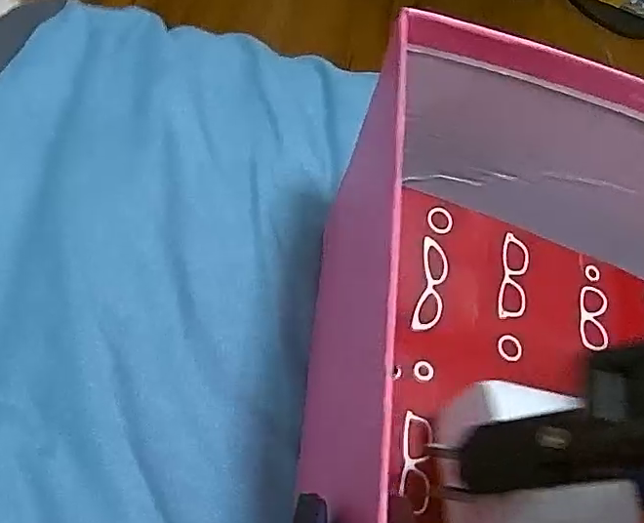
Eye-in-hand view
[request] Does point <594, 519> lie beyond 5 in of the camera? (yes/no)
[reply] yes
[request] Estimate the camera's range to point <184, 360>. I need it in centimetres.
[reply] 24.7
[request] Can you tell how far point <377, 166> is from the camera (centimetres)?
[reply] 20.2
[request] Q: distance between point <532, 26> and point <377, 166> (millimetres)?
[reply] 1330
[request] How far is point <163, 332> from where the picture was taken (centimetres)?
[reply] 25.1
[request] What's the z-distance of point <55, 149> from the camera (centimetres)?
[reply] 29.4
